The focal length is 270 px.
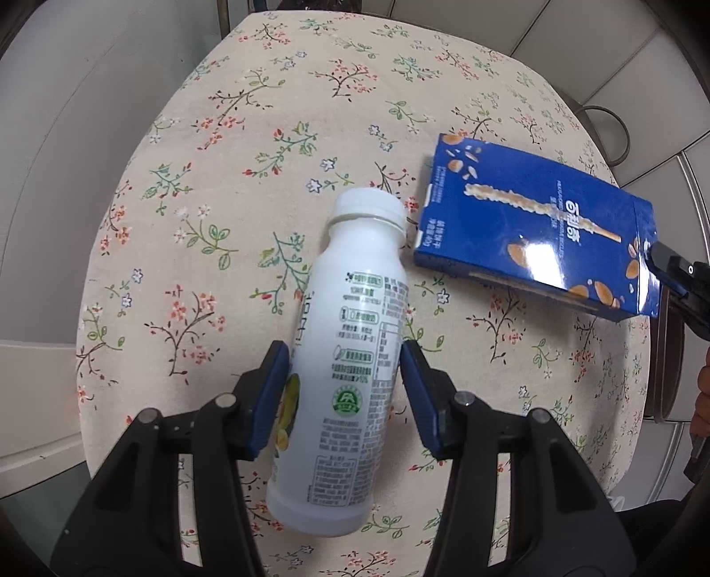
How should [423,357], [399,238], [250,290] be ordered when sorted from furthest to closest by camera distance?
1. [250,290]
2. [399,238]
3. [423,357]

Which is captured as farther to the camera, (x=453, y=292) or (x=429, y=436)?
(x=453, y=292)

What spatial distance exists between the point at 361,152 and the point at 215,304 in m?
0.132

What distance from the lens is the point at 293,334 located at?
14.4cm

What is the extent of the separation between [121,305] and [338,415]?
0.485ft

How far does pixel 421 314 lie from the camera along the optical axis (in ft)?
0.504

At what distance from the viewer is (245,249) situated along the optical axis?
0.485ft

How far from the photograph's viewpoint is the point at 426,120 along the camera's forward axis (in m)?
0.180

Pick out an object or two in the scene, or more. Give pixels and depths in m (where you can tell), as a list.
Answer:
- white plastic bottle (350,337): 0.099 m
- floral tablecloth (248,186): 0.154 m
- blue snack box (532,231): 0.125 m
- looped cable (608,133)

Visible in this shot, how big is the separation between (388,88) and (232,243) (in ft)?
0.555

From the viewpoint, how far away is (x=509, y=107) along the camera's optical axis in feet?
0.676

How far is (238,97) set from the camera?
161 mm

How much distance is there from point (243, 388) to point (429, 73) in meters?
0.280

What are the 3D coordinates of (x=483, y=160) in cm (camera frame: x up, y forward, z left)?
(7.4, 14.2, -8.8)

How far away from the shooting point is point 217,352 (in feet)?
0.447

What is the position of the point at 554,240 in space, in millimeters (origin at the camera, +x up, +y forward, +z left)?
(22, 120, -120)

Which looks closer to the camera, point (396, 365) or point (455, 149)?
point (396, 365)

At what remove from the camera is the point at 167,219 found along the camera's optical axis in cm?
14.4
